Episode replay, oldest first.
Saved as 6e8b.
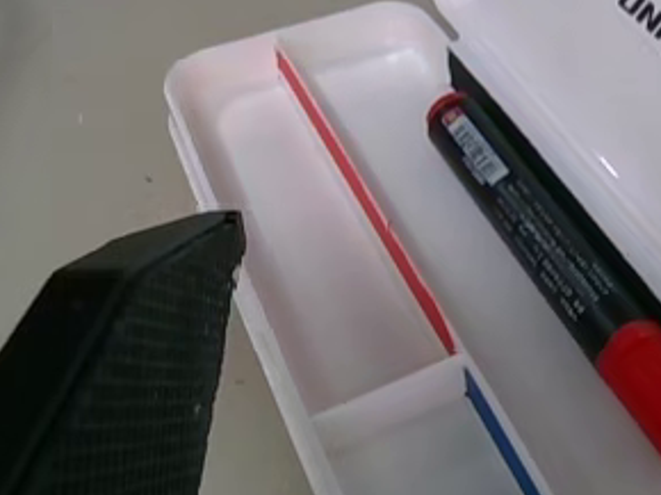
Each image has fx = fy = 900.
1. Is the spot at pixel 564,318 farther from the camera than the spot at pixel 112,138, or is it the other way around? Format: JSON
{"estimate": "spot at pixel 112,138"}
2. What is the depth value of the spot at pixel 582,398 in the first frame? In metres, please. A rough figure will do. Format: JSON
{"estimate_m": 0.21}
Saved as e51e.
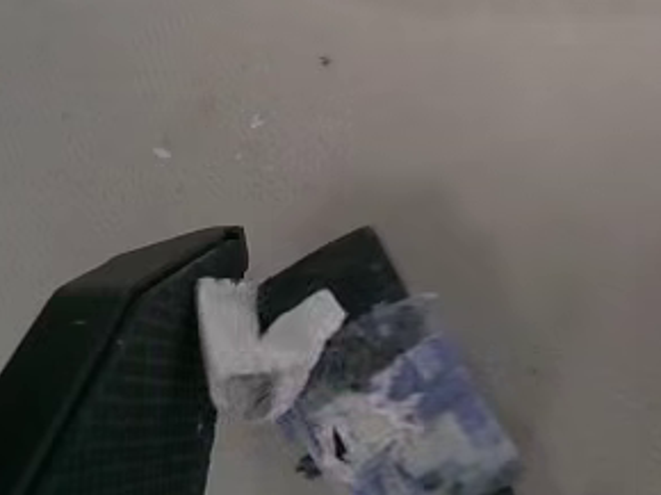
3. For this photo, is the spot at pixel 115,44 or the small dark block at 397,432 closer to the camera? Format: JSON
{"estimate": "small dark block at 397,432"}
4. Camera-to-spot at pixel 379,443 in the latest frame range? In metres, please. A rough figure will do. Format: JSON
{"estimate_m": 0.09}
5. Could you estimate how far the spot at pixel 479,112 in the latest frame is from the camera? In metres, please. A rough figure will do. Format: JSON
{"estimate_m": 0.11}
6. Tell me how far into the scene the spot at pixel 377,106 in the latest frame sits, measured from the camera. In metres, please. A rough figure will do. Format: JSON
{"estimate_m": 0.11}
